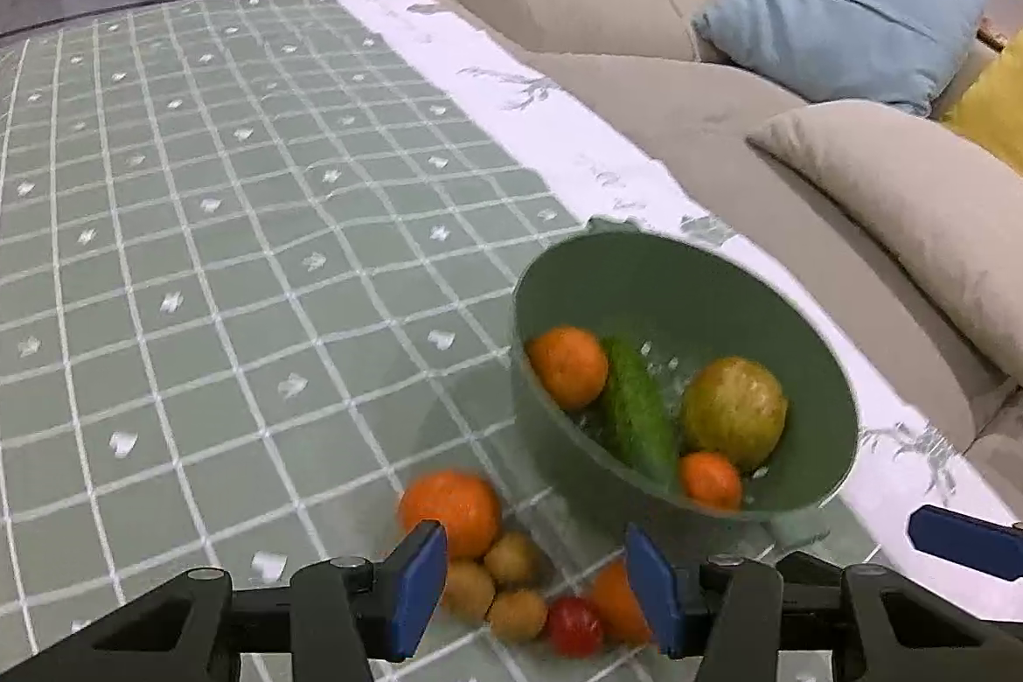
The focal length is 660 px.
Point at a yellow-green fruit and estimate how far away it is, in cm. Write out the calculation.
Location: (733, 404)
Opposite edges: (686, 390), (782, 431)
Apparent size = √((782 − 686)² + (431 − 390)²) = 104 px
Physical size ≈ 5.9 cm
Depth = focal length × physical size / apparent size = 660 × 5.9 / 104 = 37.4 cm
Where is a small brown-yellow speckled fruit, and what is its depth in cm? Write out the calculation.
Location: (519, 613)
Opposite edges: (487, 616), (546, 616)
Apparent size = 546 − 487 = 59 px
Physical size ≈ 2.6 cm
Depth = focal length × physical size / apparent size = 660 × 2.6 / 59 = 29.1 cm
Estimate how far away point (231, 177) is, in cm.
45.2
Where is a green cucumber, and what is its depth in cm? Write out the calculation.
Location: (641, 427)
Opposite edges: (606, 417), (666, 407)
Apparent size = √((666 − 606)² + (417 − 407)²) = 61 px
Physical size ≈ 3.2 cm
Depth = focal length × physical size / apparent size = 660 × 3.2 / 61 = 34.6 cm
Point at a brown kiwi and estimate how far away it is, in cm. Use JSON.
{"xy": [470, 589], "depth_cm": 27.3}
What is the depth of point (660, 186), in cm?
60.3
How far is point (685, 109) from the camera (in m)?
0.753
